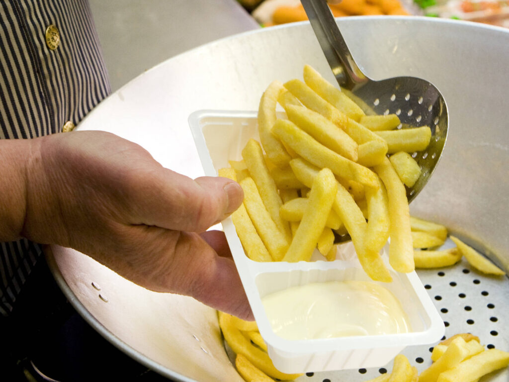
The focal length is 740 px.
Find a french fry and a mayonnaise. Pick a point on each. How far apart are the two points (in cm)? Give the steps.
French fry: at (349, 223), depth ≈ 40.9 cm
Mayonnaise: at (335, 311), depth ≈ 41.5 cm
Gap in the image plane ≈ 5.0 cm
Depth gap = 41.5 - 40.9 = 0.6 cm
Total distance = sqrt(gap in the image plane^2 + depth gap^2) = sqrt(5.0^2 + 0.6^2) = 5.0 cm
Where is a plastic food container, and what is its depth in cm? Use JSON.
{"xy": [287, 275], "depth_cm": 41.7}
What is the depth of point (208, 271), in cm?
42.1
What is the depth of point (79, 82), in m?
0.524
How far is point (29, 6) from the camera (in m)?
0.459
